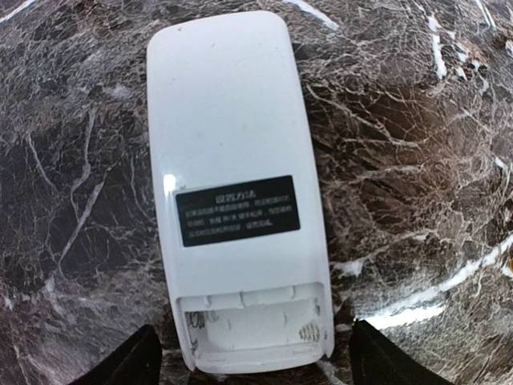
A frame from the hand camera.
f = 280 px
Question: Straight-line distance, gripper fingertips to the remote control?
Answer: 5.8 cm

